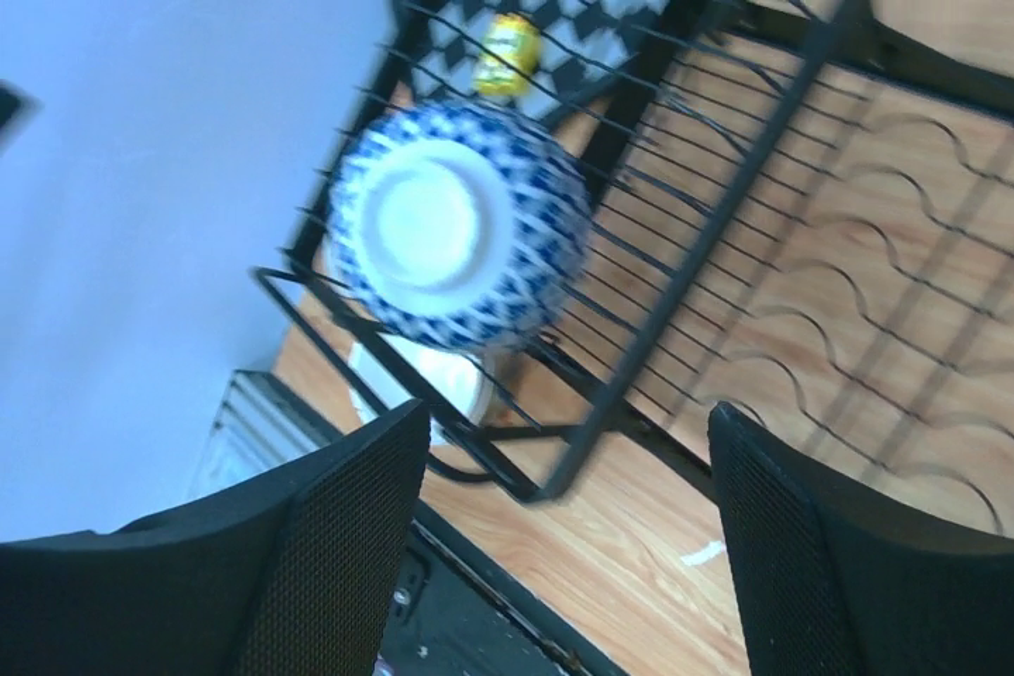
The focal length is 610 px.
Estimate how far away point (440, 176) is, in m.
0.224
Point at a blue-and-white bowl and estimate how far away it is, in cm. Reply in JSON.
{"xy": [458, 224], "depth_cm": 22.4}
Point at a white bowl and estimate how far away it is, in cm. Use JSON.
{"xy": [449, 369], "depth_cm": 47.9}
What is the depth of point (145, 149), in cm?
60.2
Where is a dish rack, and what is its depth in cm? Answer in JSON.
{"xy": [859, 141], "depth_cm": 41.1}
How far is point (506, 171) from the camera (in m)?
0.233
